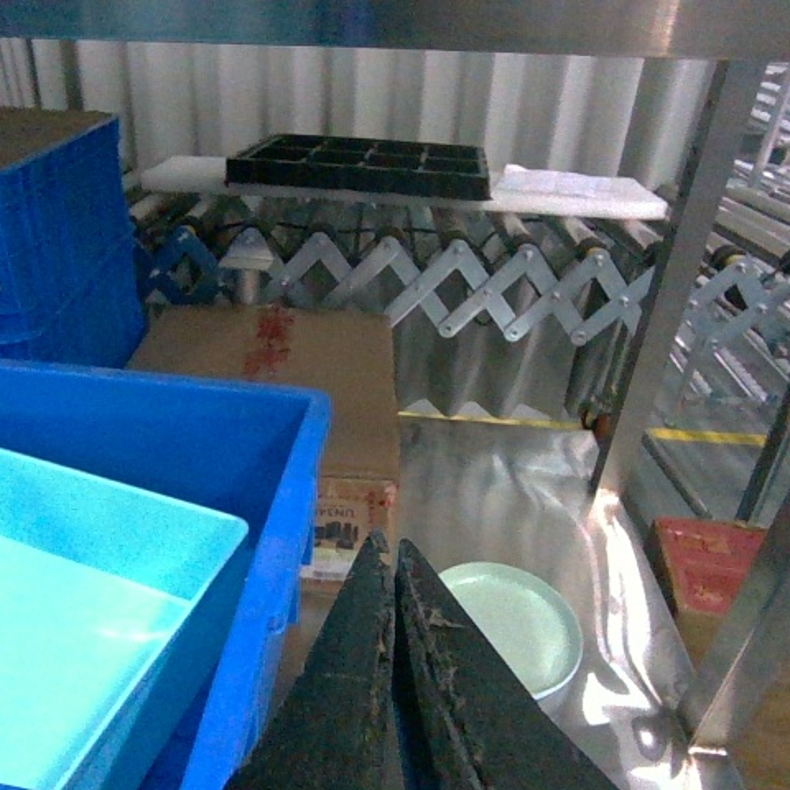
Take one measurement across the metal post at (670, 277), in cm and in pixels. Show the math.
Physical span ≈ 4.8 cm
Endpoints: (653, 272), (692, 284)
Span in pixels = √((692 − 653)² + (284 − 272)²) = 41 px
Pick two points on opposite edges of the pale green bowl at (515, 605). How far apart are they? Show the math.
Physical span ≈ 17.4 cm
Endpoints: (481, 561), (572, 678)
Span in pixels = √((572 − 481)² + (678 − 561)²) = 148 px
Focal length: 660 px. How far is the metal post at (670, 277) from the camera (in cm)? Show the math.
Depth = focal length × physical span ÷ span in pixels = 660 × 4.8 ÷ 41 = 77.3 cm
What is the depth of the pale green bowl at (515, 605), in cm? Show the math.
Depth = focal length × physical span ÷ span in pixels = 660 × 17.4 ÷ 148 = 77.6 cm
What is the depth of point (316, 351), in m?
0.97
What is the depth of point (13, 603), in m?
0.54
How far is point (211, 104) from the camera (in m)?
1.59
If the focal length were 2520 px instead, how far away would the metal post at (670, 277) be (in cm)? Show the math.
Depth = focal length × physical span ÷ span in pixels = 2520 × 4.8 ÷ 41 = 295.0 cm
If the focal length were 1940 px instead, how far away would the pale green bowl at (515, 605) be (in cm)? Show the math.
Depth = focal length × physical span ÷ span in pixels = 1940 × 17.4 ÷ 148 = 228.1 cm
